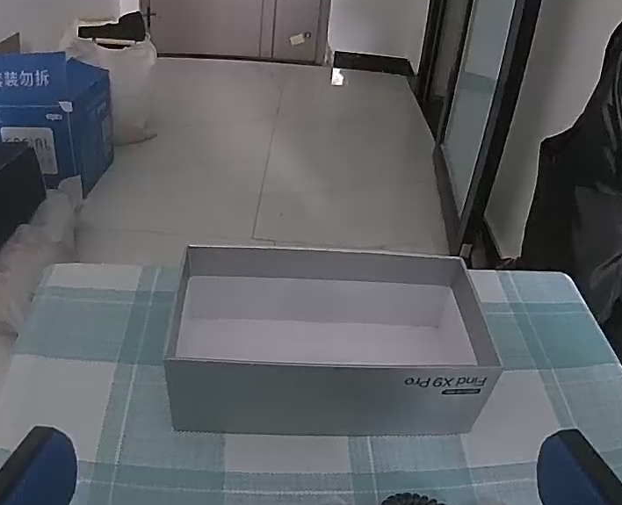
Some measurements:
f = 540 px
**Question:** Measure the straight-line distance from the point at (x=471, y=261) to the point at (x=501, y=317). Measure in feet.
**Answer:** 2.4 ft.

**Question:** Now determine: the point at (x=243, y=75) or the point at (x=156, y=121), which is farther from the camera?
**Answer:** The point at (x=243, y=75).

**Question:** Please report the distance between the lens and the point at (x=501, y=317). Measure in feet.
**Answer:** 1.3 ft.

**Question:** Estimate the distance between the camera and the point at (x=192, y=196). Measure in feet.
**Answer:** 4.3 ft.

